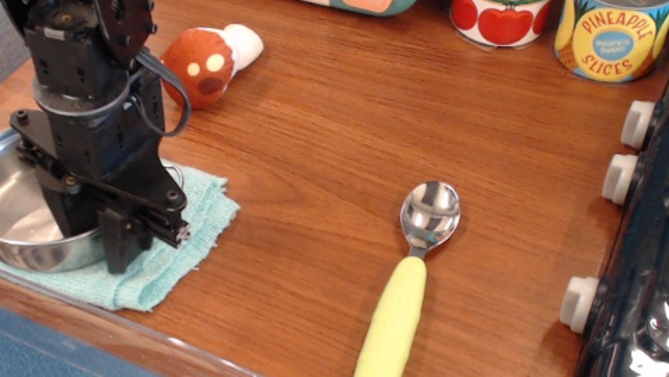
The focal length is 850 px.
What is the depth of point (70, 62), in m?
0.339
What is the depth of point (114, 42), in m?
0.332
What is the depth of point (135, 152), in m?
0.397
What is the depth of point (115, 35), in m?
0.332
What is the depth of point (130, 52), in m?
0.351
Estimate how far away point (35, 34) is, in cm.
33.3
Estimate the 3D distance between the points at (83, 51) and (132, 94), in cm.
4.4
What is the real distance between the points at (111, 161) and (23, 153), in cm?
6.8
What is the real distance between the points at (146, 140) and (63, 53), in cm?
7.4
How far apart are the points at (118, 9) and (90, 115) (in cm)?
4.5
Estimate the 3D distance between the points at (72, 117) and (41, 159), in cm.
7.7
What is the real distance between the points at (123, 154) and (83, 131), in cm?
3.0
